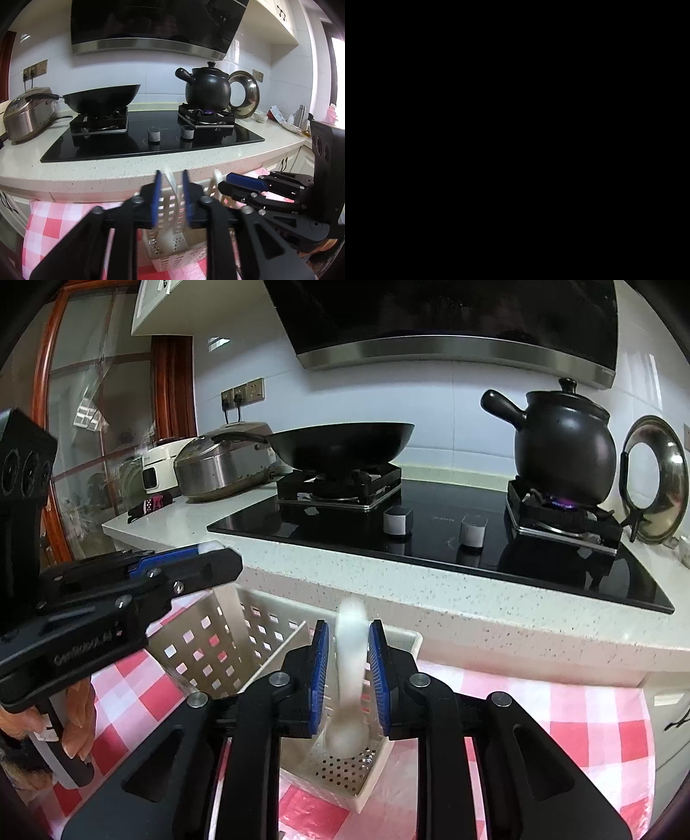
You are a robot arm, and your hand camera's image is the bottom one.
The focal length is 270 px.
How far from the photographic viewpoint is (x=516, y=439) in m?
0.364

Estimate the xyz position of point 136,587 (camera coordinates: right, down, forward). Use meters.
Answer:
(-0.082, 0.009, 0.079)

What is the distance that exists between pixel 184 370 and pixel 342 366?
2.928 ft

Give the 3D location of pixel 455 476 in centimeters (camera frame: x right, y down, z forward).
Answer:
(30.8, -25.2, 68.6)

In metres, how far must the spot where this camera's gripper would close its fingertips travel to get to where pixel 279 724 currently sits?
0.068

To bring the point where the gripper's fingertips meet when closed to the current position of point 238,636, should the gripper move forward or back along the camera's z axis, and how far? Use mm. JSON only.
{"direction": "forward", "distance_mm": 68}

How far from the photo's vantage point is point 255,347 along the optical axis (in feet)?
2.416

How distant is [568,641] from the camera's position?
0.577 ft

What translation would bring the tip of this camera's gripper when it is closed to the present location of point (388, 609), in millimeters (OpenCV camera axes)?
(39, 6, 123)

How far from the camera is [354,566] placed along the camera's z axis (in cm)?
30.4

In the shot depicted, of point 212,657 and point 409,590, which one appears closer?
point 212,657

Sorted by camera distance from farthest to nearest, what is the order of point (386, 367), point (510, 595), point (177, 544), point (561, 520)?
1. point (386, 367)
2. point (177, 544)
3. point (561, 520)
4. point (510, 595)

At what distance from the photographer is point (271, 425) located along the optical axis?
0.880 metres

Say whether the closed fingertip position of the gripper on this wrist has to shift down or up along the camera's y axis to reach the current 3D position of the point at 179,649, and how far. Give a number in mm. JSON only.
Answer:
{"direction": "down", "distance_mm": 22}

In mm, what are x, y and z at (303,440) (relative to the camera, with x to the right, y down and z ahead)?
(-75, -217, 423)

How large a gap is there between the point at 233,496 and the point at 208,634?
2.053ft

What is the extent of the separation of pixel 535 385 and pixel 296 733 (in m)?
0.852

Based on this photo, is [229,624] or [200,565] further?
[229,624]

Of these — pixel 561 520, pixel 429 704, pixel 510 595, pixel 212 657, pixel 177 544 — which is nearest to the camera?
pixel 429 704

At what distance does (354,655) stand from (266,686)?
5.4cm

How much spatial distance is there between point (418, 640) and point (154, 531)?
2.076 ft

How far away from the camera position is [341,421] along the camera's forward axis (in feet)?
2.528

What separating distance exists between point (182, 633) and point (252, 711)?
0.408ft

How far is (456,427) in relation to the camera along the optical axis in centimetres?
63.2

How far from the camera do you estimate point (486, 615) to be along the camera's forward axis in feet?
0.697

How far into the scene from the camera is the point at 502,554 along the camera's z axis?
303mm
